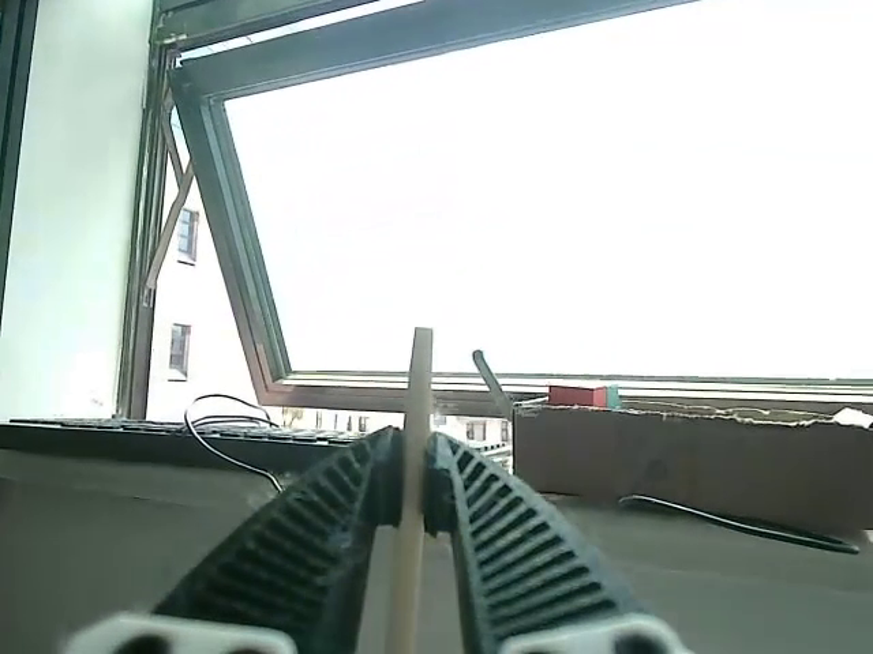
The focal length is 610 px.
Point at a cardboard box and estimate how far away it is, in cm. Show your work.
Position in the image: (789, 473)
Opposite edges: (689, 504), (700, 410)
Apparent size = √((700 - 689)² + (504 - 410)²) = 95 px
Real size ≈ 5.0 cm
Depth = focal length × real size / apparent size = 610 × 5.0 / 95 = 32.1 cm
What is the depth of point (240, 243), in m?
0.817
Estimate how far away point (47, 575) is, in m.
0.536
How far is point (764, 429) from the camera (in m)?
0.297
